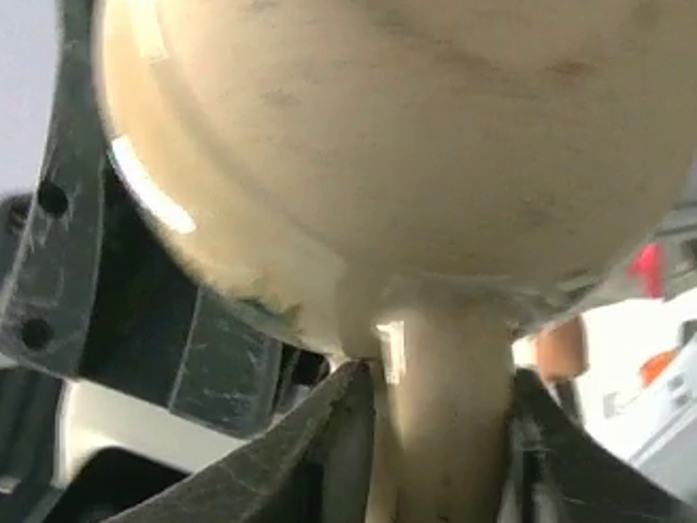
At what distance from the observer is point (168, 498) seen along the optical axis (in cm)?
8.7

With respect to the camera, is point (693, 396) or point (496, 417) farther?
point (693, 396)

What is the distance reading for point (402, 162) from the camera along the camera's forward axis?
0.381ft

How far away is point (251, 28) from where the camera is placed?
0.117m

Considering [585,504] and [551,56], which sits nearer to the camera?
[585,504]

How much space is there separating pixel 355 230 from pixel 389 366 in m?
0.024

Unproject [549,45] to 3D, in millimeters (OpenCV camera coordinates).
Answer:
(30, -32, 121)

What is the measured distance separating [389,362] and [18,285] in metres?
0.120

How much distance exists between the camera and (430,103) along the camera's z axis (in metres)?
0.116

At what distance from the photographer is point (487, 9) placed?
0.120 m

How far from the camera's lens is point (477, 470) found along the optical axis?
122 millimetres

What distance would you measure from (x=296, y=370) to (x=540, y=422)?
0.378ft

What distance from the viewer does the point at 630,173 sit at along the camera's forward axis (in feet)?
0.409

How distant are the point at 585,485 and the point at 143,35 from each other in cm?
8.3

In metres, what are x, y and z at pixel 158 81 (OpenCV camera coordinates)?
(-0.026, -0.025, 0.119)

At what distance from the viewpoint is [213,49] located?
11.8cm

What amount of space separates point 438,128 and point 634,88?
3.3 centimetres

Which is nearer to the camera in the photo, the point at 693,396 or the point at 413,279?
the point at 413,279

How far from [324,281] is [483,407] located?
0.030m

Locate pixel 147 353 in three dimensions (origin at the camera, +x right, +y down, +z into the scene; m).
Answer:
(-0.049, 0.023, 0.215)

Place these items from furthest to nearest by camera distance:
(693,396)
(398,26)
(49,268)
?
1. (693,396)
2. (49,268)
3. (398,26)

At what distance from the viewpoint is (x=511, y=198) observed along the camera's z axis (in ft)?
0.389

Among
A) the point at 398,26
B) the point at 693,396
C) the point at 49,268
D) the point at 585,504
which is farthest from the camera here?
the point at 693,396
